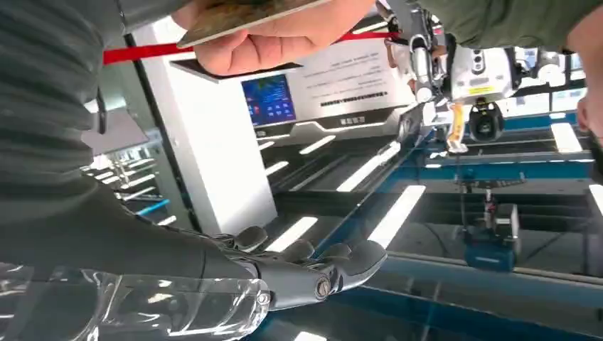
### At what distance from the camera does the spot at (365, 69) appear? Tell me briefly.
The distance from the camera to the spot at (365, 69) is 679.8 cm.

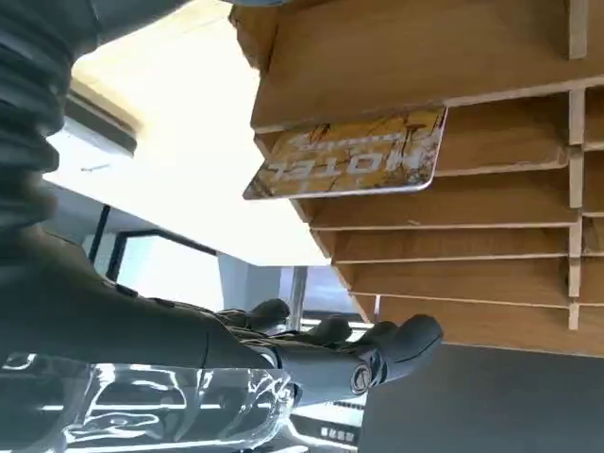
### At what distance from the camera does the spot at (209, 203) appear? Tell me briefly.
The distance from the camera to the spot at (209, 203) is 46.2 cm.

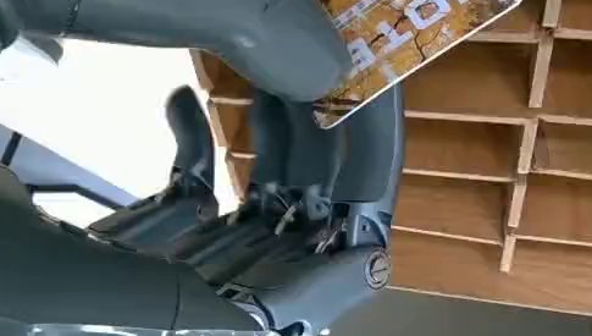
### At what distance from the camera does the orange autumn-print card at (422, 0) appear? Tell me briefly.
The distance from the camera to the orange autumn-print card at (422, 0) is 11.8 cm.

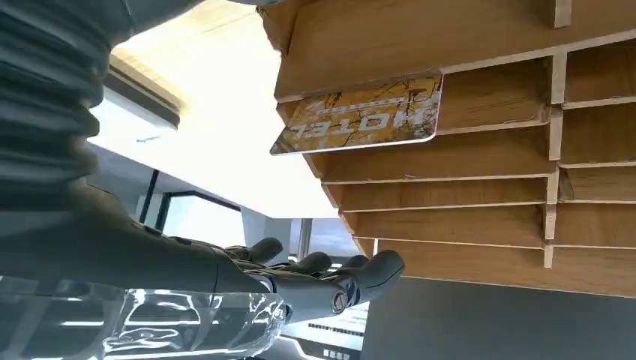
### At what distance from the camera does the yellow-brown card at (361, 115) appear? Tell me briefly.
The distance from the camera to the yellow-brown card at (361, 115) is 10.1 cm.

